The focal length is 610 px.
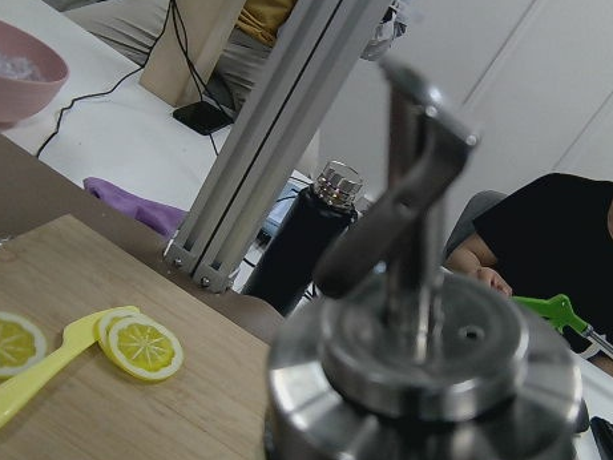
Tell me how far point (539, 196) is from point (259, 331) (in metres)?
1.01

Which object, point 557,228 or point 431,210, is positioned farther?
point 557,228

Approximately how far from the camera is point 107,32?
1.47m

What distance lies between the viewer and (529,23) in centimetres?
218.0

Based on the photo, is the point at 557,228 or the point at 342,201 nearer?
the point at 342,201

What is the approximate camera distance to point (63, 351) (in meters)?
0.43

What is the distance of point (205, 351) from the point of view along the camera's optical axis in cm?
50.7

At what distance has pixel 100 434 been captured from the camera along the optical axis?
39.6cm

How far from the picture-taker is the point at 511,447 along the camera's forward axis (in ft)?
0.47

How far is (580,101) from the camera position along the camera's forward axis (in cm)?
221.5

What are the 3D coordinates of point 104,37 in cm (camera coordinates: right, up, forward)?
(-46.4, 44.3, 145.9)

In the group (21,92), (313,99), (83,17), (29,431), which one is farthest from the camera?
(83,17)

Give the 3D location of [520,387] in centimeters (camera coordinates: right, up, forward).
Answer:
(5.5, -4.1, 15.4)

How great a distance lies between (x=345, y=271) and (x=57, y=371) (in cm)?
32.2

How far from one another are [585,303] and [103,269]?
116.0 cm

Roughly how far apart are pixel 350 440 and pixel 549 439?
0.05 metres

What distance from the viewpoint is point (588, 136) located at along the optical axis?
7.353ft

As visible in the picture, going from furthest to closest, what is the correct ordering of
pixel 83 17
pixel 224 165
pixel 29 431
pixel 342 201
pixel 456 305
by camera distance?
pixel 83 17
pixel 342 201
pixel 224 165
pixel 29 431
pixel 456 305

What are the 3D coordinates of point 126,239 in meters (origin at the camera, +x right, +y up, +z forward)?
(-0.170, -0.010, 0.600)

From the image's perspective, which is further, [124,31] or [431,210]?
[124,31]

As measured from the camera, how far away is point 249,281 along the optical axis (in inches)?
30.94

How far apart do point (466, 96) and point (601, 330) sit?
1206mm

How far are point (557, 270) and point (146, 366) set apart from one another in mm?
1138
